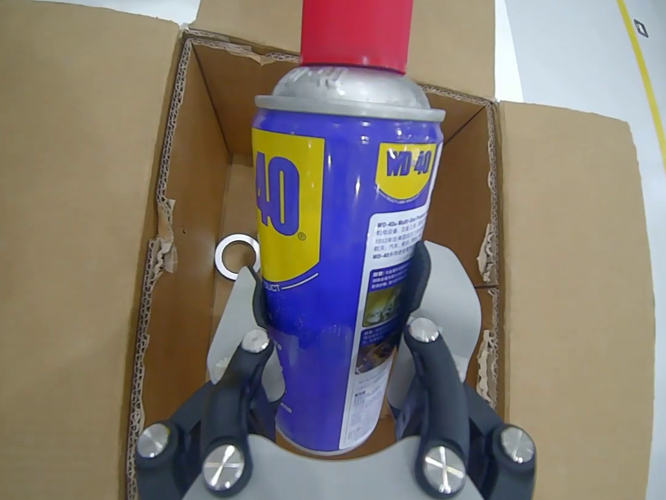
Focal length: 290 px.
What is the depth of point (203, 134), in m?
0.23
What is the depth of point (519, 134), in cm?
22.2
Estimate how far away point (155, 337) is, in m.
0.18
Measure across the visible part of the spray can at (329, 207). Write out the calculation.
Real size ≈ 5.9 cm
Edges: (257, 207), (429, 207)
Size in the image = 429 − 257 = 172 px
